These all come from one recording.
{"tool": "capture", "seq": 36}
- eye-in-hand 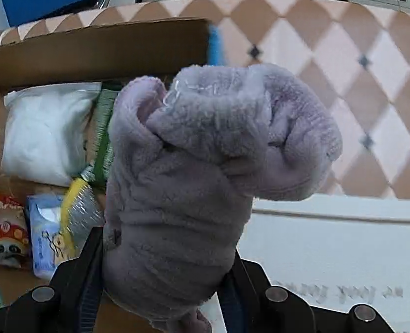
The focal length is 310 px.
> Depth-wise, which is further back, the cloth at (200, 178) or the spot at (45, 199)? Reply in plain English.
The spot at (45, 199) is deeper.
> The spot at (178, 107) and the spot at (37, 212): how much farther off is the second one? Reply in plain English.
By about 22.2 centimetres.
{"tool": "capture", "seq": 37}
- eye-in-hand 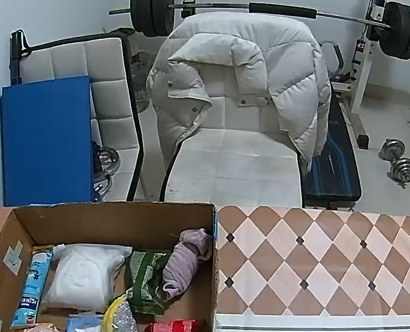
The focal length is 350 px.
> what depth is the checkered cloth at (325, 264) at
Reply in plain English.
Around 52.9 centimetres.
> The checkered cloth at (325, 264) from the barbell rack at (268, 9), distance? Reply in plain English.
They're about 148.1 centimetres apart.
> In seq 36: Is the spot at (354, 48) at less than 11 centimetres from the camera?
Nope
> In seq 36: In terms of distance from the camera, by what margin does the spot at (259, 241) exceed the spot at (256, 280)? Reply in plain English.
Something like 19.7 centimetres.
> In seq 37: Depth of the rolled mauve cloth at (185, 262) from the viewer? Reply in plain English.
It's 48.0 centimetres away.
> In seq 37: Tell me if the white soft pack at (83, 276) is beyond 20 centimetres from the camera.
Yep
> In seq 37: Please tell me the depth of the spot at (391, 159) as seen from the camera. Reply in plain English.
Roughly 175.0 centimetres from the viewpoint.
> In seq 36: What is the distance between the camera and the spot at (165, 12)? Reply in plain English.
31.1 centimetres, roughly.
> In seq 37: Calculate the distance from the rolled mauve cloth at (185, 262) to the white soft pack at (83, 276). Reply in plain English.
Best guess: 15.0 centimetres.
